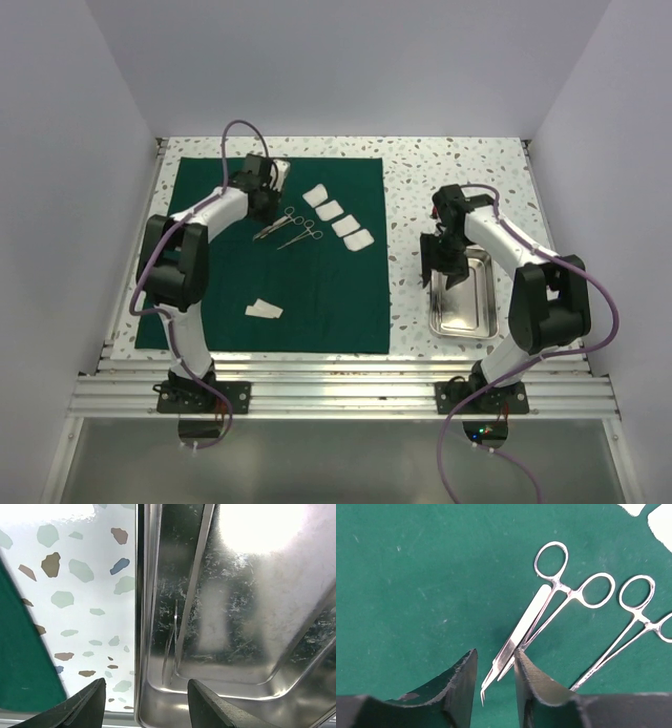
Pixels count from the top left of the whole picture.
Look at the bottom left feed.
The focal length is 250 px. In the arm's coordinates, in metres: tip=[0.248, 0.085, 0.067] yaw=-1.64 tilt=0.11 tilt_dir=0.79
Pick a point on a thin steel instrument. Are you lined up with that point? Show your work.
Thin steel instrument: pixel (176, 617)
Spot straight below the gripper: (152, 621)
Gap right in the image ≈ 0.018 m
Gap up in the image ≈ 0.003 m
Image right, in the arm's axes = (cos(yaw), sin(yaw)) = (cos(-1.64), sin(-1.64)) = (-0.069, -0.998)
Image up, in the arm's axes = (-sin(yaw), cos(yaw)) = (0.998, -0.069)
Move = gap right × image right + gap up × image up = 0.018 × (-0.069, -0.998) + 0.003 × (0.998, -0.069) = (0.002, -0.018) m
New position = tip + move = (0.248, 0.085) + (0.002, -0.018) = (0.250, 0.067) m
Distance to move = √(0.002² + (-0.018)²) = 0.018 m
Lined up (within 0.02 m)? 0.018 < 0.02, so yes
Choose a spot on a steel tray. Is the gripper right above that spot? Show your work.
Steel tray: pixel (243, 681)
Spot straight below the gripper: (152, 621)
Gap right in the image ≈ 0.090 m
Gap up in the image ≈ -0.074 m
Image right, in the arm's axes = (cos(yaw), sin(yaw)) = (cos(-1.64), sin(-1.64)) = (-0.069, -0.998)
Image up, in the arm's axes = (-sin(yaw), cos(yaw)) = (0.998, -0.069)
Move = gap right × image right + gap up × image up = 0.090 × (-0.069, -0.998) + (-0.074) × (0.998, -0.069) = (-0.080, -0.085) m
New position = tip + move = (0.248, 0.085) + (-0.080, -0.085) = (0.168, 0.000) m
Distance to move = √((-0.080)² + (-0.085)²) = 0.117 m
Lined up (within 0.02 m)? 0.117 ≥ 0.02, so no
